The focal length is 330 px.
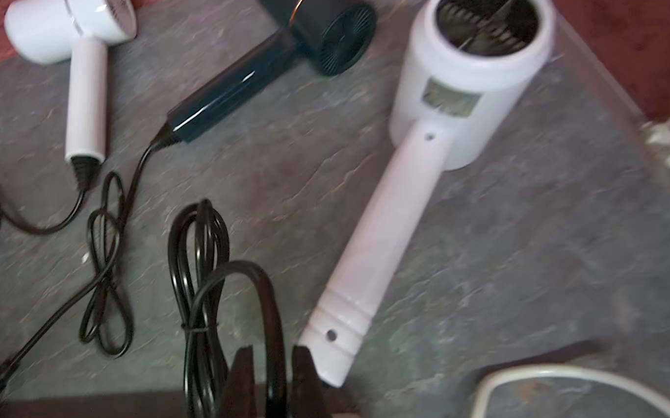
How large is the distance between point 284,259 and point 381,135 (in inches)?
5.11

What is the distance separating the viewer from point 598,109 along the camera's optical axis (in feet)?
0.971

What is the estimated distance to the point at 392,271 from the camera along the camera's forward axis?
0.712 ft

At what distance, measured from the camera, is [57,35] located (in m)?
0.289

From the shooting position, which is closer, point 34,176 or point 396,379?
point 396,379

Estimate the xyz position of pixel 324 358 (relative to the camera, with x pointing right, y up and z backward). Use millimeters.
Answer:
(-8, -80, -198)

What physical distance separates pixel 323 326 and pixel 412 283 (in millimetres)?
84

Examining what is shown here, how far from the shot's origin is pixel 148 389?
0.769 feet

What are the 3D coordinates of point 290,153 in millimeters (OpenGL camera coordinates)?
(-42, 47, -291)

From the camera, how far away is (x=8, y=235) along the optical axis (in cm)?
27.0

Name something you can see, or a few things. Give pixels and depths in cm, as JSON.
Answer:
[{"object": "corner white blow dryer", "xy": [464, 62], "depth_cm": 18.5}]

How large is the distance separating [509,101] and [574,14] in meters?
0.254

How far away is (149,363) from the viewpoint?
24.0 centimetres

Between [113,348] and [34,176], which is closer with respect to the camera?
[113,348]

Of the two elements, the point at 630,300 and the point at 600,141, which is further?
the point at 600,141

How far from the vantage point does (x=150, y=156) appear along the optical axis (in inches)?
11.57

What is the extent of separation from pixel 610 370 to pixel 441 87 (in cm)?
19.2

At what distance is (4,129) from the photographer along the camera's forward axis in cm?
30.8
